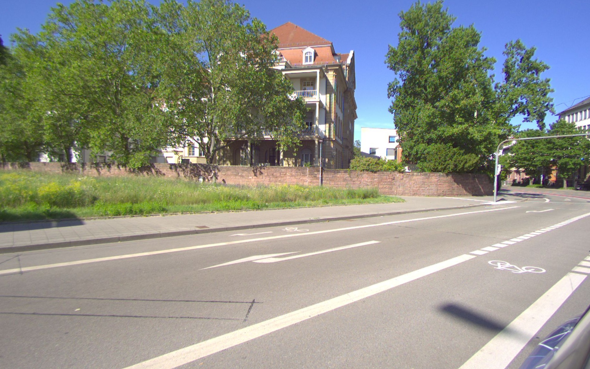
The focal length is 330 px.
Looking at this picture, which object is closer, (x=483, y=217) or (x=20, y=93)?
(x=483, y=217)

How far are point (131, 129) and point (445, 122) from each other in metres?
33.2

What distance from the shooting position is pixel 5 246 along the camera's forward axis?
21.5ft

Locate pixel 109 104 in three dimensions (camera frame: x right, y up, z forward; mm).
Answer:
(-20763, 8586, 35894)

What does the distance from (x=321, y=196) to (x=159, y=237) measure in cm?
1209

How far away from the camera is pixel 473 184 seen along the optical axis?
1360 inches

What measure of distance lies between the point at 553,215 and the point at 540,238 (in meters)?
8.90

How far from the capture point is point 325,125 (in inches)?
1671

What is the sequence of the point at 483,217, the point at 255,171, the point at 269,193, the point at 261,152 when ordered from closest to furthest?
the point at 483,217
the point at 269,193
the point at 255,171
the point at 261,152

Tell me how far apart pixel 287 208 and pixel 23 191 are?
9.65m

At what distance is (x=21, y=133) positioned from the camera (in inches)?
1641

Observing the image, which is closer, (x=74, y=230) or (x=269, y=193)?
(x=74, y=230)

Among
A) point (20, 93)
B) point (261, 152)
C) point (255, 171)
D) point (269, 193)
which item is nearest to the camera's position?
point (269, 193)

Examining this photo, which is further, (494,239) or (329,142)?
(329,142)

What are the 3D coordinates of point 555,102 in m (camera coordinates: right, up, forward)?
(23.22, 7.05, 29.45)

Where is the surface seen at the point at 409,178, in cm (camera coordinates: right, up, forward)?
(1087, 59, 3104)

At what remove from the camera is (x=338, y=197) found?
2046 cm

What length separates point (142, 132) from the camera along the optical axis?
91.4 ft

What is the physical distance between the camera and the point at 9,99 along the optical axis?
3465 centimetres

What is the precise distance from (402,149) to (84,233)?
219 ft

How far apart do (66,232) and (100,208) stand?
2787mm

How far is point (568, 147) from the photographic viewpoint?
2872 inches

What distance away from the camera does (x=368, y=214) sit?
14.7 metres
